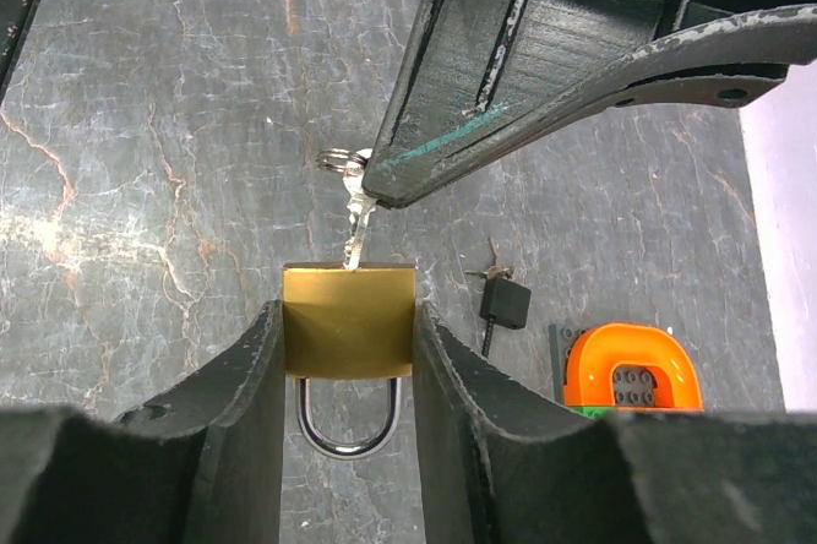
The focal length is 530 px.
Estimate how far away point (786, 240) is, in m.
0.573
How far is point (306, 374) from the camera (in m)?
0.145
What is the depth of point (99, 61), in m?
0.348
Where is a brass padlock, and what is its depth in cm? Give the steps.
Location: (348, 308)
Endpoints: (349, 270), (349, 379)
Span in the image = 379 - 270 = 109 px
Real span ≈ 3.0 cm
Depth = focal length × real span / span in the image = 530 × 3.0 / 109 = 14.6 cm
